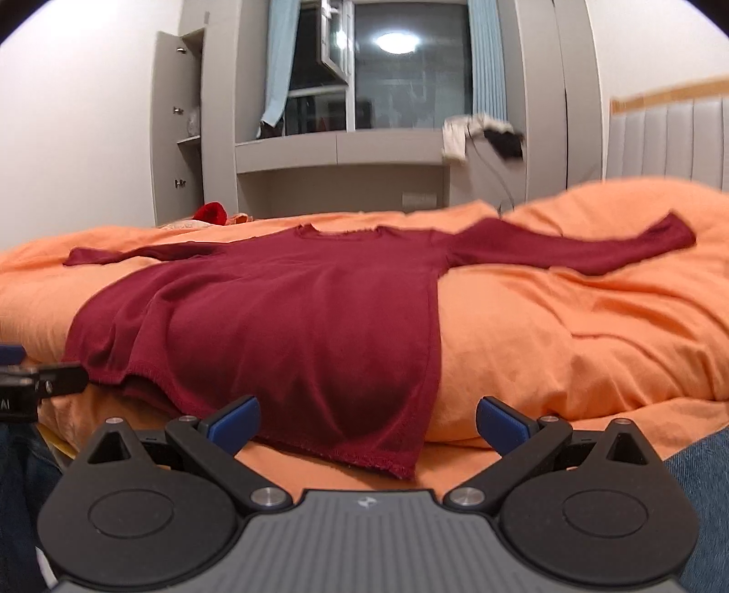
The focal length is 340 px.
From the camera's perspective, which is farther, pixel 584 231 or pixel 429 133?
pixel 429 133

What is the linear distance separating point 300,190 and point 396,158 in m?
0.915

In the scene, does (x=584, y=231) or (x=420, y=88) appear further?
(x=420, y=88)

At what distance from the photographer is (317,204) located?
2.460 m

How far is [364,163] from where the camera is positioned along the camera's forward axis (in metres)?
1.863

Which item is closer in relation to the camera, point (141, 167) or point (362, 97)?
point (141, 167)

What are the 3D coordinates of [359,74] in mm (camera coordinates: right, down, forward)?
(-86, -1943, 2245)

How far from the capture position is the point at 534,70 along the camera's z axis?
1.417m

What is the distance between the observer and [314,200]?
2.451 metres

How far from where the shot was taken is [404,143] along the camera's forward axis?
69.62 inches

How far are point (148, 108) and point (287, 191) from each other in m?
1.265

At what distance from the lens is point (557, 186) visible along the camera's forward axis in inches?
65.86

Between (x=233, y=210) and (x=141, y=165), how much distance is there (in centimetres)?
72.9

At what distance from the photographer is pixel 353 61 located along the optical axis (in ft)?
6.747

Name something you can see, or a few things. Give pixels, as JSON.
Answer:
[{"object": "orange duvet", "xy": [569, 319]}]

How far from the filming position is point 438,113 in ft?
7.645

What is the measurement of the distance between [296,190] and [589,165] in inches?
80.43

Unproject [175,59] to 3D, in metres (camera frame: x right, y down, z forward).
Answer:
(-1.371, -1.814, 1.598)
